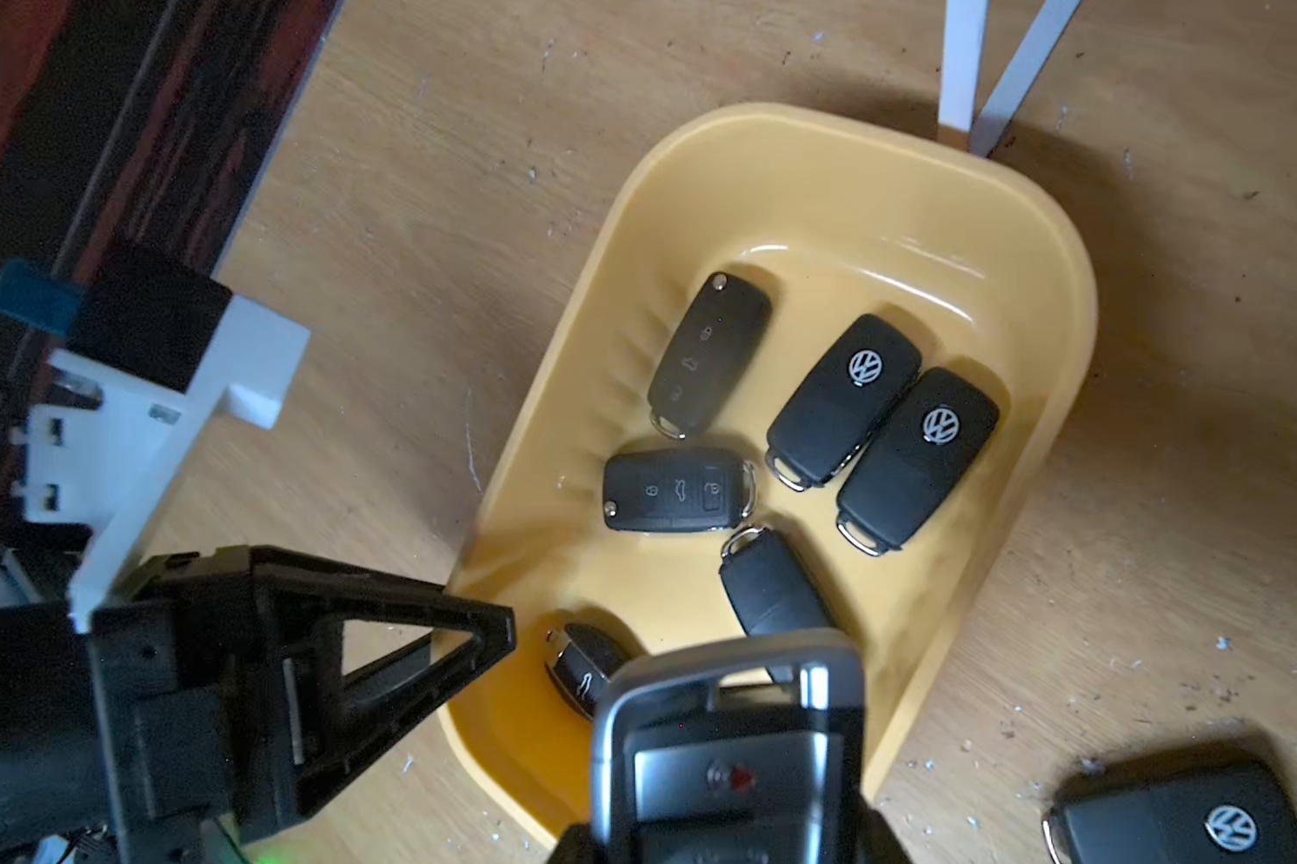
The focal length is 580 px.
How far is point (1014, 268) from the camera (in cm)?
19.3
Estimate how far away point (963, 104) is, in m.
0.19
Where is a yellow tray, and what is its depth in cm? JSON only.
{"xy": [851, 215], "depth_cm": 22.4}
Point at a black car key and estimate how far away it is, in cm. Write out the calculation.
Pixel: (851, 388)
Opposite edges: (805, 377), (871, 432)
Apparent size = sqrt((871 - 805)**2 + (432 - 377)**2) = 86 px
True size ~ 3.3 cm
Distance = focal length * true size / apparent size = 580 * 3.3 / 86 = 22.3 cm
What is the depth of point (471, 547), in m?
0.22
